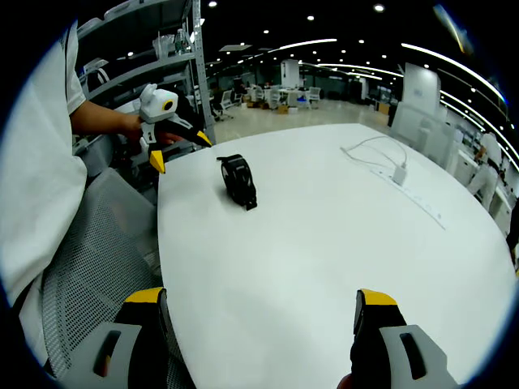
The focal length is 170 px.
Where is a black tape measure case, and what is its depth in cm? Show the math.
Location: (237, 174)
Opposite edges: (230, 156), (248, 209)
Apparent span = sqrt((248 - 230)^2 + (209 - 156)^2) = 56 px
Actual span ≈ 11.3 cm
Distance from the camera = focal length * actual span / apparent span = 170 * 11.3 / 56 = 34.3 cm
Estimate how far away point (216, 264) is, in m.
0.238
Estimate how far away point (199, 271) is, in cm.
22.9
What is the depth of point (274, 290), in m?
0.205
